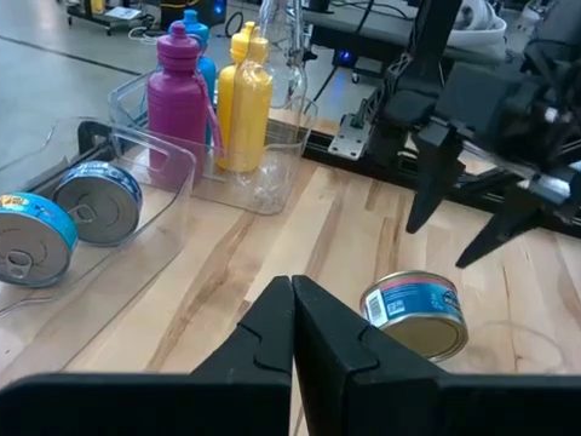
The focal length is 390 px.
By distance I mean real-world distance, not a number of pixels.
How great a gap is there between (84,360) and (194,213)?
221 millimetres

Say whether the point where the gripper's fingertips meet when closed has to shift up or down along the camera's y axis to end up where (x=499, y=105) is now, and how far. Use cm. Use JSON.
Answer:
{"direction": "up", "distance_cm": 8.4}

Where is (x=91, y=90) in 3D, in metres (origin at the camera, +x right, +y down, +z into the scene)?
(-1.508, -0.967, 2.843)

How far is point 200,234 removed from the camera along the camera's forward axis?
1.499 ft

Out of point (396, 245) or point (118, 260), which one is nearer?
point (118, 260)

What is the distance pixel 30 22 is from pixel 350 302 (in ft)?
16.484

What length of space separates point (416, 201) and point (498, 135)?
99mm

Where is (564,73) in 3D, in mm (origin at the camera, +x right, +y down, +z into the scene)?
(169, -89, 257)

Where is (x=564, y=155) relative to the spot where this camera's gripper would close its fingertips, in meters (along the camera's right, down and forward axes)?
(0.182, -0.062, 0.167)

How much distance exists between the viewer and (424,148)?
0.320m

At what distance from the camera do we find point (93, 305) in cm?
34.9

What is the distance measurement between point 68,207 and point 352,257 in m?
0.317

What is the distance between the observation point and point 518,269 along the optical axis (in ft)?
1.670

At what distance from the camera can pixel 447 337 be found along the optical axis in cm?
33.1

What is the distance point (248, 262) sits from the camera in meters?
0.434

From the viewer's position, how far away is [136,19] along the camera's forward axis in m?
4.192

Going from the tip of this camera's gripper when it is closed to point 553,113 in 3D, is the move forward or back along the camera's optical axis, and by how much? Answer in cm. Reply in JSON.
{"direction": "forward", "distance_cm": 13.9}

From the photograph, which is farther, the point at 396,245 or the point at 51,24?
the point at 51,24

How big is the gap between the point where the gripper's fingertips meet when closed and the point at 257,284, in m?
0.307

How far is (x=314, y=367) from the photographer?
8.0cm

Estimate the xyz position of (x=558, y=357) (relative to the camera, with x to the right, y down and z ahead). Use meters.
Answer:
(0.262, 0.138, 0.405)

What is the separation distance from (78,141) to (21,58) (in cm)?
345.1

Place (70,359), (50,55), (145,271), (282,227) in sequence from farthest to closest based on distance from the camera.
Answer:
(50,55) → (282,227) → (145,271) → (70,359)

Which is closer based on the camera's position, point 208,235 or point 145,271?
point 145,271

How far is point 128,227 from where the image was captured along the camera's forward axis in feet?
1.321

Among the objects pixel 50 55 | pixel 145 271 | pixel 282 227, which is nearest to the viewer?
pixel 145 271

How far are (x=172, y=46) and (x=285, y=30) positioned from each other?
126 mm
